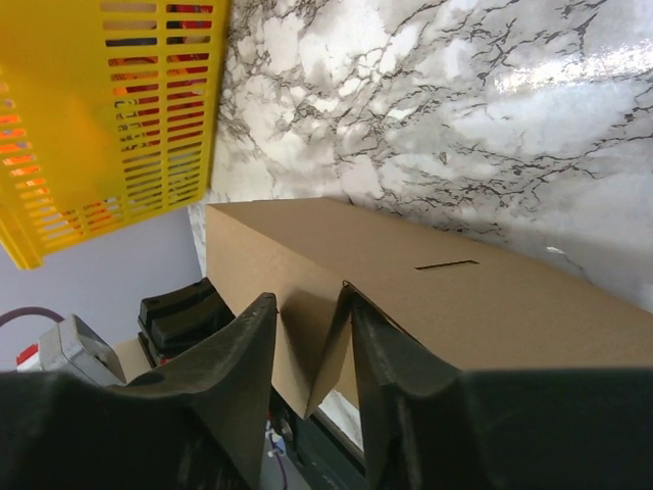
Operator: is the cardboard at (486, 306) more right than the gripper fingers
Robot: Yes.
